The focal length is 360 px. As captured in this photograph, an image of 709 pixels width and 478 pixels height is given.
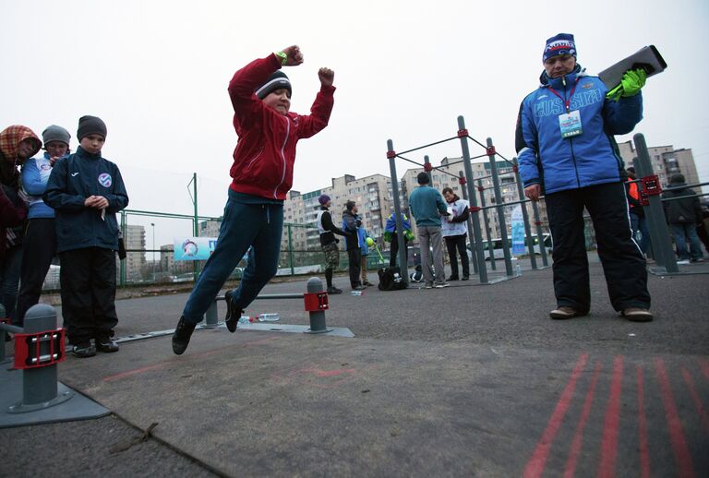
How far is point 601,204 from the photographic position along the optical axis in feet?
7.38

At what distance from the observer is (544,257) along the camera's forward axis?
7867mm

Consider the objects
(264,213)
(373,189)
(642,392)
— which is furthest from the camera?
(373,189)

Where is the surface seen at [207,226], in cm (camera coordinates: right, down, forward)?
(-473, -40, 1148)

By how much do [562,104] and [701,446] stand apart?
2271 millimetres

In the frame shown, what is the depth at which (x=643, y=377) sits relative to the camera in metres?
1.09

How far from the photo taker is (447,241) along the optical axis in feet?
24.1

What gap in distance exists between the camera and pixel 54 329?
1.39 m

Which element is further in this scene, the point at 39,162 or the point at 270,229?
the point at 39,162

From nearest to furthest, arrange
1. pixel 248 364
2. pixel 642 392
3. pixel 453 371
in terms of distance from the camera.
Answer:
pixel 642 392
pixel 453 371
pixel 248 364

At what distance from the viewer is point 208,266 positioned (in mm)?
1990

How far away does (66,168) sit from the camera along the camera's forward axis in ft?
7.98

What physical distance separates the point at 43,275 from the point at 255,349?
1.85 meters

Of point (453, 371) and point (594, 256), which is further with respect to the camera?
point (594, 256)

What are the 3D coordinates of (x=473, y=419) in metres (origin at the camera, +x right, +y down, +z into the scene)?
(0.30, 0.46, 0.92)

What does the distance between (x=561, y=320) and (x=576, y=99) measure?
145cm

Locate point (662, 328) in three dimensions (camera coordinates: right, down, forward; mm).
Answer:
(1474, 431, 1713)

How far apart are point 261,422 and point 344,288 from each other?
20.8ft

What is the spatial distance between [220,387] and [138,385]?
0.41m

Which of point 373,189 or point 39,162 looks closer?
point 39,162

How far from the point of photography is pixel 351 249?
6.52 meters

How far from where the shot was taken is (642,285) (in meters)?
2.07

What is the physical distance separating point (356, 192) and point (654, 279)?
76672 mm
